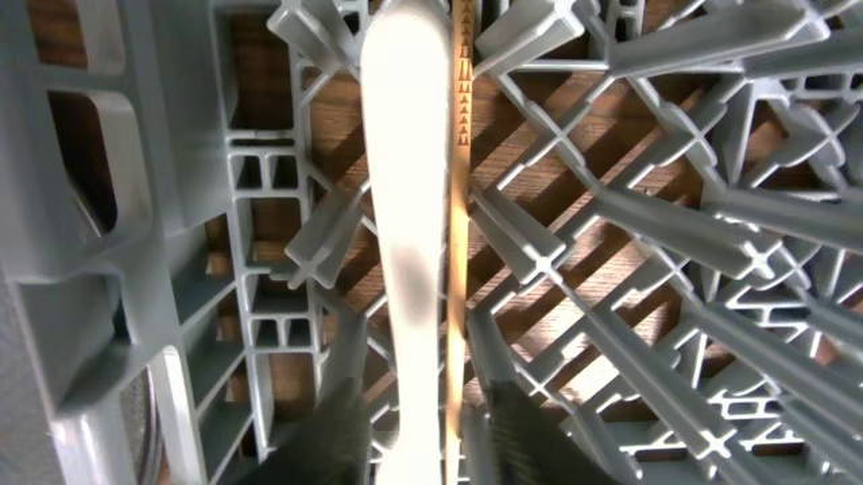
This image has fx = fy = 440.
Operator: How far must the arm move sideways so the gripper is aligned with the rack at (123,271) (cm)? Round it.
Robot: 8 centimeters left
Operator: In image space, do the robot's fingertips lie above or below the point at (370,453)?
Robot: above
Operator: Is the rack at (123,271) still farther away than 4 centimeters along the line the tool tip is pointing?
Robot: no
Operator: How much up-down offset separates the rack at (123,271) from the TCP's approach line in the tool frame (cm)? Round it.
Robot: 2 centimeters up
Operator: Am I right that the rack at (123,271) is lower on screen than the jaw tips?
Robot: no
